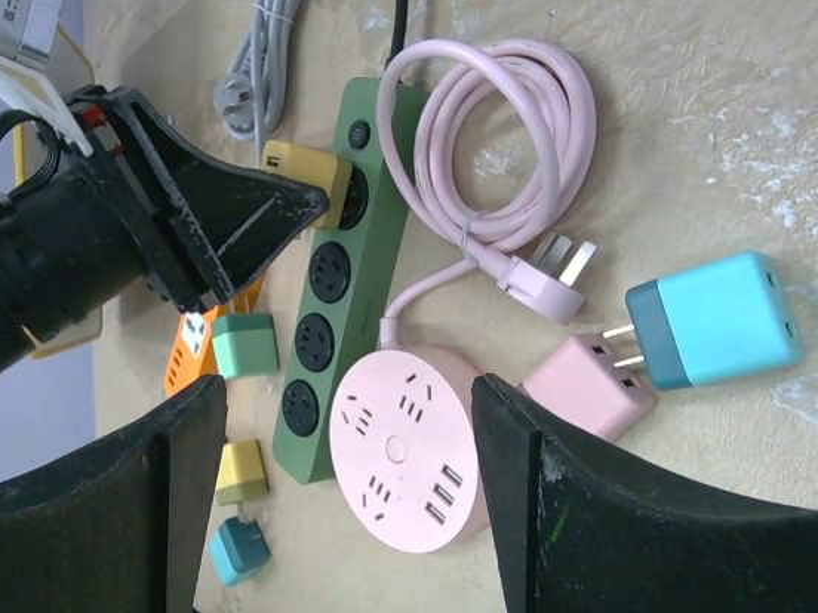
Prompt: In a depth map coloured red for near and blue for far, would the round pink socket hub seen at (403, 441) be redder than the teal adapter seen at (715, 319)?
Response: no

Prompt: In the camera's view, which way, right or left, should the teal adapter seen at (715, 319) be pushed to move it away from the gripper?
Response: right

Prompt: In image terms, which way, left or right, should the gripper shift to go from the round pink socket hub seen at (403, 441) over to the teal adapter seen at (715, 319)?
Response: right

